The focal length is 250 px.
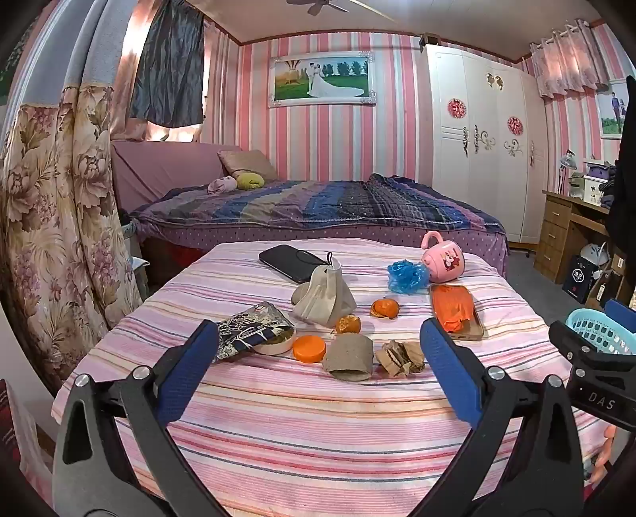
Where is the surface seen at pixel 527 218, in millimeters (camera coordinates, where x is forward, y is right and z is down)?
(1999, 2363, -394)

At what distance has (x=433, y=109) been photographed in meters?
1.909

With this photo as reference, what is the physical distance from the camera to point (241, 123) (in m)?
2.830

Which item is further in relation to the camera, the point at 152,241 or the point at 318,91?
the point at 318,91

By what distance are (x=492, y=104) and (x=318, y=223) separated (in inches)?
95.85

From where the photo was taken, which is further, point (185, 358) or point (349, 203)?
point (349, 203)

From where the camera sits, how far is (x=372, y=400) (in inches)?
8.14

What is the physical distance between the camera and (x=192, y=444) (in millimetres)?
147

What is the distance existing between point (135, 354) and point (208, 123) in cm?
272.9

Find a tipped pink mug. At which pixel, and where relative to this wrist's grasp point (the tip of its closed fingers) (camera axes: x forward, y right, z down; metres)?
[443,259], offset (0.287, 0.236, -0.024)

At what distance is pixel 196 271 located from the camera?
48.3 cm

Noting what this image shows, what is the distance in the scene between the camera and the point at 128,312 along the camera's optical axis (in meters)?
0.466

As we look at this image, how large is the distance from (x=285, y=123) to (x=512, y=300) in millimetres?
3061

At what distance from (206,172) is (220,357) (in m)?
2.344

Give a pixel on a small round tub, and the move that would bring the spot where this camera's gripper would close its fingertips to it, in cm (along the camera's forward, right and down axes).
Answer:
(274,346), offset (13.9, -5.0, 7.4)

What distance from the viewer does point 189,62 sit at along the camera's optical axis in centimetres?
146.3

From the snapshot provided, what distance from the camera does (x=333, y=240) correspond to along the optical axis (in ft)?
1.990

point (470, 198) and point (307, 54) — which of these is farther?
point (307, 54)

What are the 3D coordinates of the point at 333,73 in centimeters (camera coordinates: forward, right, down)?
(242.6, 19.1, -220.2)
